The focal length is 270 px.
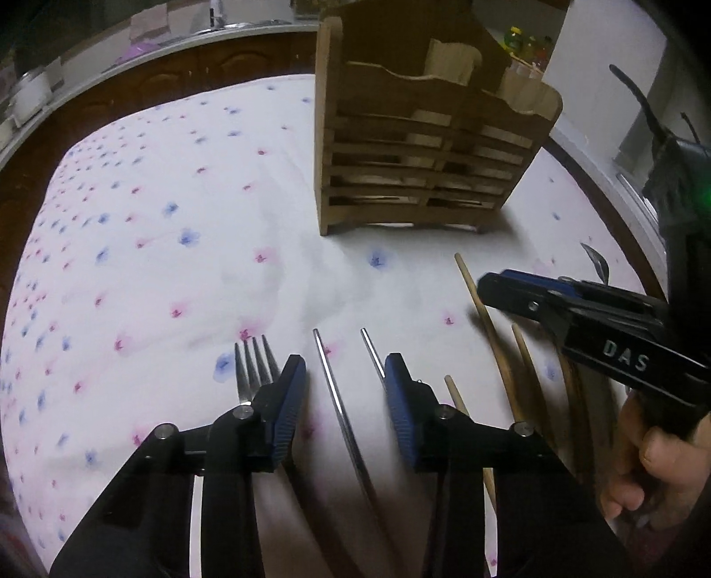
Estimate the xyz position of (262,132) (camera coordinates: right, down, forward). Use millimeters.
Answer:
(-84, -168, 245)

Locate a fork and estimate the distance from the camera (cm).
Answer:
(253,369), 13.4 cm

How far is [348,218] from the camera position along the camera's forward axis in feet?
0.577

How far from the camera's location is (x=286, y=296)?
0.515 ft

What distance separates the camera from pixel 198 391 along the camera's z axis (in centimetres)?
12.3

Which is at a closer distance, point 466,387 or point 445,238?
point 466,387

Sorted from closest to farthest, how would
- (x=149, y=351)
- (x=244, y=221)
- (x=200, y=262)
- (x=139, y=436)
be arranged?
(x=139, y=436), (x=149, y=351), (x=200, y=262), (x=244, y=221)

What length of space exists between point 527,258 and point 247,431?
0.241 meters

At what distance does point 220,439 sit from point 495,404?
0.149 m

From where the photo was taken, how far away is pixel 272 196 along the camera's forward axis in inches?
7.73

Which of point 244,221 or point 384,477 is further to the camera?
point 244,221

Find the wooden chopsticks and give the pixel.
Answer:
[484, 311]

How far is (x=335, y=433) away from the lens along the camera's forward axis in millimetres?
123

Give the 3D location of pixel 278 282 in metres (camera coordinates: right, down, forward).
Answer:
(-0.038, -0.006, 0.161)

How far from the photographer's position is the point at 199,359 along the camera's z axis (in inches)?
5.19

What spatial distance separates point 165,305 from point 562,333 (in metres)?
0.209

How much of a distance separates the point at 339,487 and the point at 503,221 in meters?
0.249

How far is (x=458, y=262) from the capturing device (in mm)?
185

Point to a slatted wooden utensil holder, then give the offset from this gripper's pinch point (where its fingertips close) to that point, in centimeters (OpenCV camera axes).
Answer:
[422,147], offset (4.5, -11.5, 0.1)

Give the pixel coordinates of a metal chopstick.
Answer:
[337,400]

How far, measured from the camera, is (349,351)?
0.477 ft
